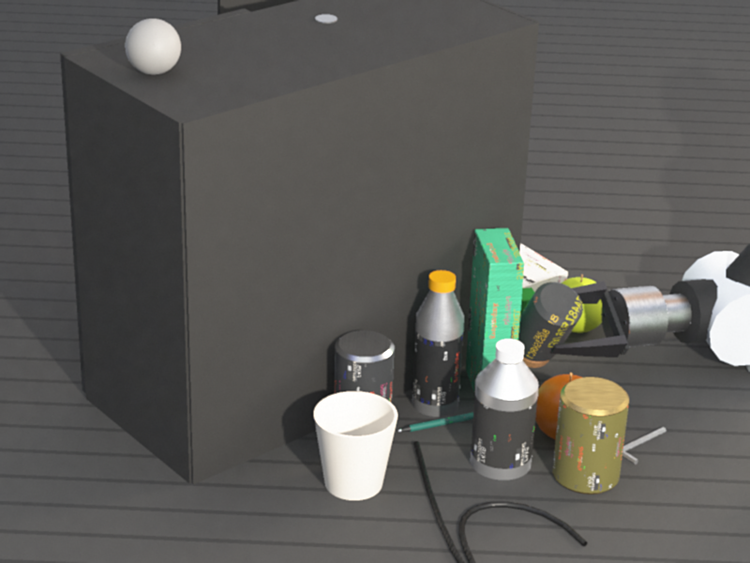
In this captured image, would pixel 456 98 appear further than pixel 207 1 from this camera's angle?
No

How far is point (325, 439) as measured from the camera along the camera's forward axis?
174.9 cm

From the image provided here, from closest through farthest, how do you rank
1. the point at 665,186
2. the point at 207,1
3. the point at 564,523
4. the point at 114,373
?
1. the point at 564,523
2. the point at 114,373
3. the point at 665,186
4. the point at 207,1

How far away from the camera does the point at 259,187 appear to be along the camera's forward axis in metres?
1.692

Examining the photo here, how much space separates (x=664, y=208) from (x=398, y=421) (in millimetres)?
707

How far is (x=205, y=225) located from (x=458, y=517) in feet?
1.365

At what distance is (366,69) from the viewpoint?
5.681 feet

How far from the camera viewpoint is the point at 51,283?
218.3cm

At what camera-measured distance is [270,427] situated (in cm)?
184.6

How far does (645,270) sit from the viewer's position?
2266 millimetres

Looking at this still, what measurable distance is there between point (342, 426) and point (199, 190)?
1.100ft

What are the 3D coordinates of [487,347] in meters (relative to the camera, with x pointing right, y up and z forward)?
(0.131, -0.077, 1.913)

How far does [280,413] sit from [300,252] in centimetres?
19.7

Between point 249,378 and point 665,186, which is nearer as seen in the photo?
point 249,378

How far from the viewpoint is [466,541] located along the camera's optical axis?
1717mm

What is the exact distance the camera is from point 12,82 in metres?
2.787

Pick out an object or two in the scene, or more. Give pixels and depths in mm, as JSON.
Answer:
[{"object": "jar", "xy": [547, 321], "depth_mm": 1892}, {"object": "can", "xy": [590, 435], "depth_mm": 1766}]

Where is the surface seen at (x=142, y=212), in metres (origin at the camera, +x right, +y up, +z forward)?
(-0.241, 0.071, 1.705)
